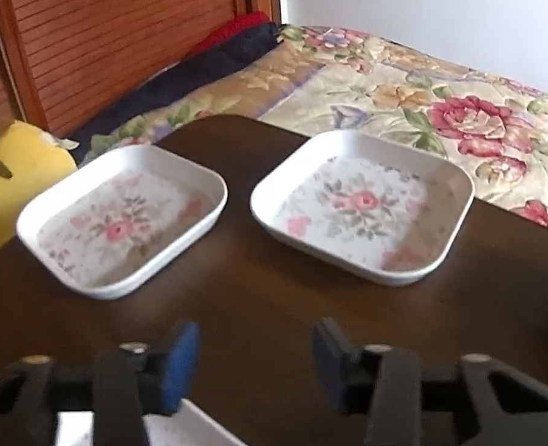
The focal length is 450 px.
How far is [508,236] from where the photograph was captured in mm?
311

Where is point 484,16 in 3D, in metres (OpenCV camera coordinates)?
(0.938, -0.904, 1.669)

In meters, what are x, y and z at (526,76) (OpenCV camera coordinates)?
(1.146, -0.652, 1.712)

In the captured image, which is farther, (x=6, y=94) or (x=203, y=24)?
(x=203, y=24)

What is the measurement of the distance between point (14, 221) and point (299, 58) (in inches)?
33.69

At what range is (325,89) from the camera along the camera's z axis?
1.05m

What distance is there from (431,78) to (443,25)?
0.91 m

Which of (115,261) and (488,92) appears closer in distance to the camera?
(115,261)

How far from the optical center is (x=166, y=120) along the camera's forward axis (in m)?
0.86

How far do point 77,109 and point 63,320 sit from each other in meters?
0.75

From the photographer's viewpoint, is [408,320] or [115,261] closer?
[408,320]

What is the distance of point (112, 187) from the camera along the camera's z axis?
1.251 ft

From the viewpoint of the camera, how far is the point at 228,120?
0.47 m

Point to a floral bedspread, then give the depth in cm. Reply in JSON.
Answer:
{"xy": [469, 111], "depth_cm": 98.9}

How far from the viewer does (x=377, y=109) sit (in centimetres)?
99.3

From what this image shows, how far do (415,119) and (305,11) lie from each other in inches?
59.12

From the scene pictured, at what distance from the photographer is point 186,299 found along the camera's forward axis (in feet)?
0.94

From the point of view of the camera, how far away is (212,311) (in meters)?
0.28
